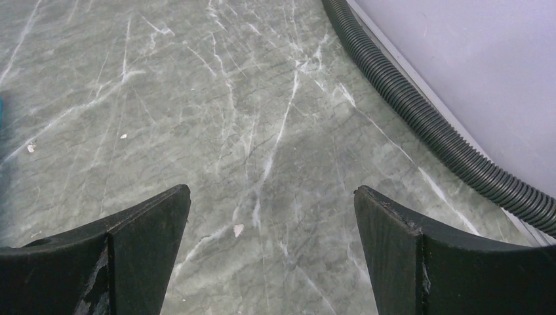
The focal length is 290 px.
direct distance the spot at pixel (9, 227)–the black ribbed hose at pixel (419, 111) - 333 millimetres
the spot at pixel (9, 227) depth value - 208 millimetres
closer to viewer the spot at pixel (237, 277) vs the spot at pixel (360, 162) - The spot at pixel (237, 277)
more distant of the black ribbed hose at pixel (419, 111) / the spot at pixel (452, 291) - The black ribbed hose at pixel (419, 111)
